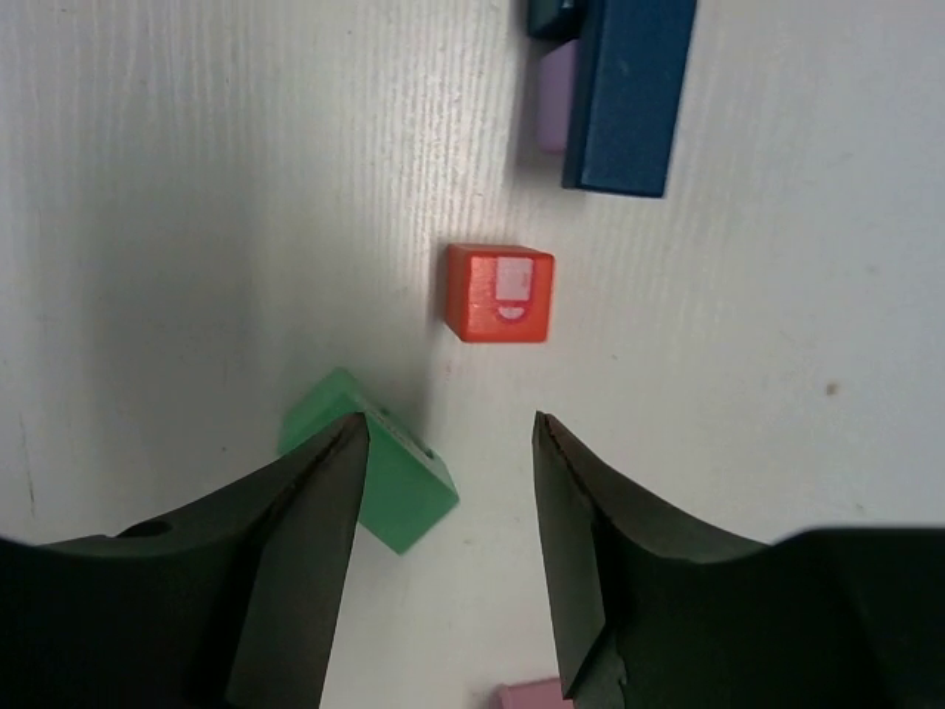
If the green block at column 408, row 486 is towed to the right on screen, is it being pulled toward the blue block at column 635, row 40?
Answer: Yes.
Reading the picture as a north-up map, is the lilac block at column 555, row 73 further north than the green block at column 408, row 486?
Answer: Yes.
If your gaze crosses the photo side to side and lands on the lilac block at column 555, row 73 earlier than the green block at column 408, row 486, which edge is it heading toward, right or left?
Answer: Left.
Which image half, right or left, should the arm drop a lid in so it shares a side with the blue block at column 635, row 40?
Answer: Right.
